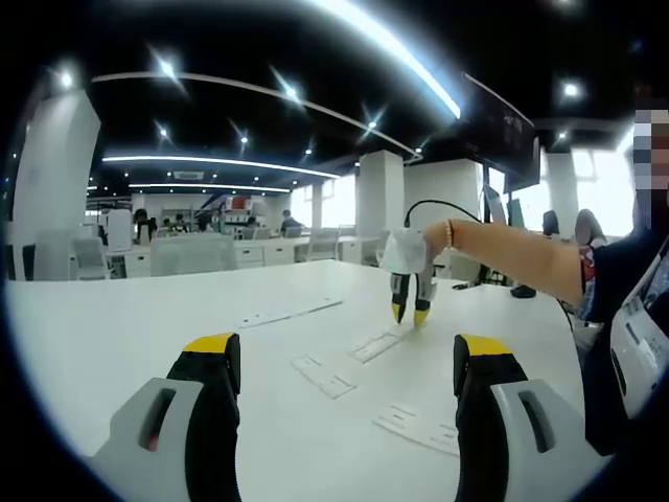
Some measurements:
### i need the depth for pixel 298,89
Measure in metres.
Around 2.512 metres.

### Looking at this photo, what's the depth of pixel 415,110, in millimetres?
2984 millimetres from the camera.

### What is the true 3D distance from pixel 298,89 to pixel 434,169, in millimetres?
Around 3551 millimetres.

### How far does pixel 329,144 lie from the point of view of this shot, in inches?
Around 175.8 inches.

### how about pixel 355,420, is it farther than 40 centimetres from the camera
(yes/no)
No.

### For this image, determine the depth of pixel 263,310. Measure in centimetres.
The depth is 60.3 centimetres.

